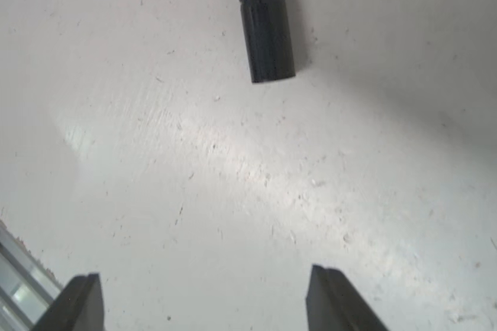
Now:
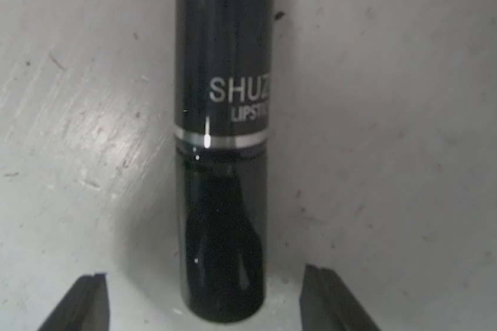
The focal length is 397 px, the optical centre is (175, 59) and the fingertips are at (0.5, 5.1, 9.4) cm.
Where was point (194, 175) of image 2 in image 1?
[248, 7]
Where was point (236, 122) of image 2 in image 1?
out of view
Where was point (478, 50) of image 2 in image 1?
out of view
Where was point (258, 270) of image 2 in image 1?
[284, 53]
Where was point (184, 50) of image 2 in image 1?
out of view
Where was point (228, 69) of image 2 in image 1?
out of view
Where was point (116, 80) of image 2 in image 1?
out of view
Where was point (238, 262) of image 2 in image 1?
[272, 47]
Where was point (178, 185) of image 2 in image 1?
[242, 19]
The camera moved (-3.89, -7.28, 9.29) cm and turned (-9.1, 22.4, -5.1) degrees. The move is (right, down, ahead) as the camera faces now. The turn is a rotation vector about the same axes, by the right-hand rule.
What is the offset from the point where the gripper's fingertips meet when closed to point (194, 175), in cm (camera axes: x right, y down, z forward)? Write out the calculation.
Same point in image 1: (248, 7)
Lens distortion: small
Without the rotation = (248, 7) rotated by (9.1, -22.4, 5.1) degrees = (98, -60)
Disparity in y = -60 - 175 = -235 px
Pixels from centre = -60 - 59 = -119 px
Depth = (focal length · move down - pixels from centre · move ahead) / disparity = (397 · (-7.28) - (-119) · 9.29) / (-235) = (-2890.16 - (-1105.51)) / (-235) = -1784.65 / (-235) = 7.6 cm
Right of the camera = (x - centre x) · depth / focal length = (194 - 175) · 7.6 / 397 = 0.4 cm
Down from the camera = (y - centre y) · depth / focal length = (175 - 59) · 7.6 / 397 = 2.2 cm
Offset = (right, down, depth) - fingertips = (0.4, 2.2, 7.6) - (0.5, 5.1, 9.4) = (-0.1, -2.9, -1.8) cm
Would the fingertips close on that exact spot? no
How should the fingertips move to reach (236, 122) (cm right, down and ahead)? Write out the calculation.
Same point in image 1: out of view, so can't triangulate
Depth ≈ 8.2 cm
Right of the camera = (x - centre x) · depth / focal length = (236 - 175) · 8.2 / 397 = 1.3 cm
Down from the camera = (y - centre y) · depth / focal length = (122 - 59) · 8.2 / 397 = 1.3 cm
Offset = (right, down, depth) - fingertips = (1.3, 1.3, 8.2) - (0.5, 5.1, 9.4) = (0.8, -3.8, -1.2) cm
Would the fingertips close on that exact spot? no
